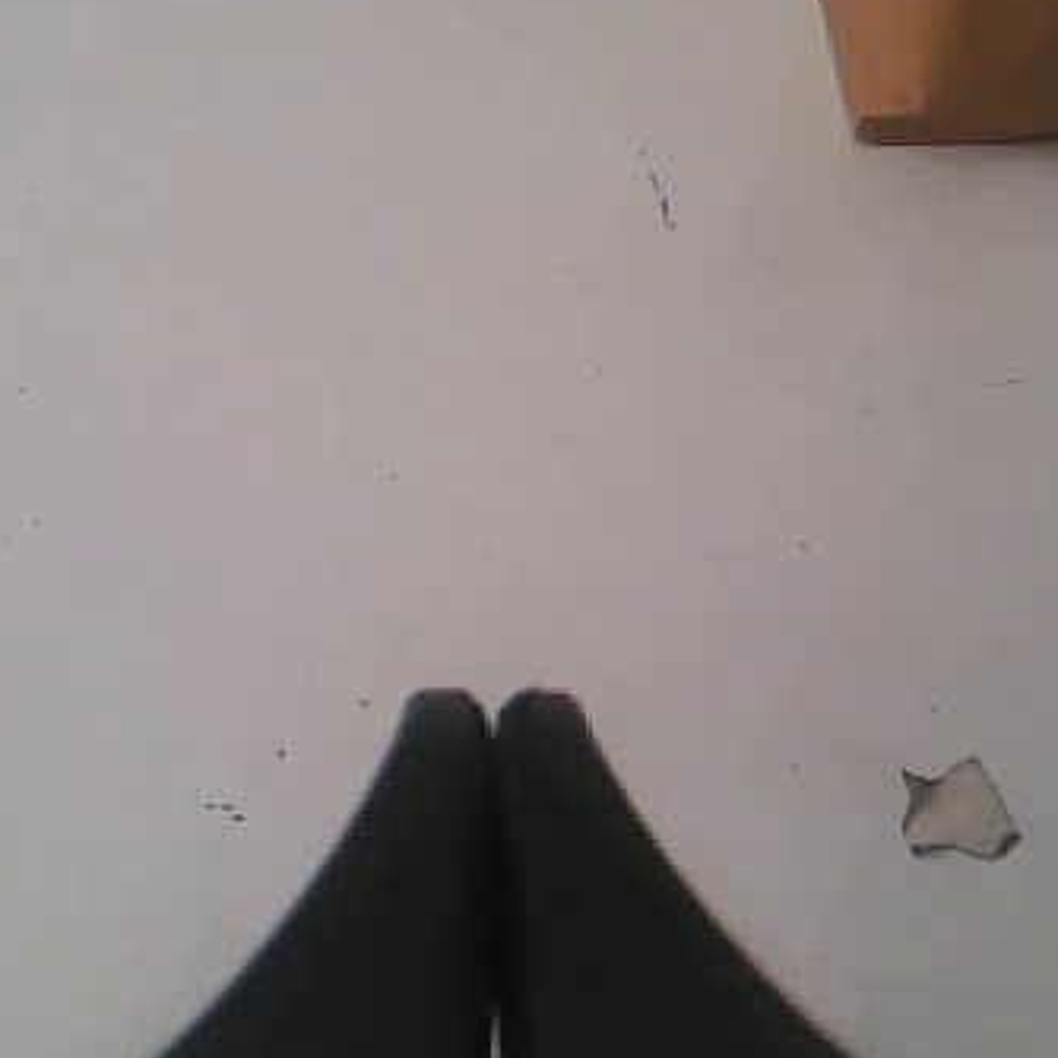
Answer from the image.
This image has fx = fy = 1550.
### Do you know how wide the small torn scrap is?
Around 2 centimeters.

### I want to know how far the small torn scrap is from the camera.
Around 30 centimeters.

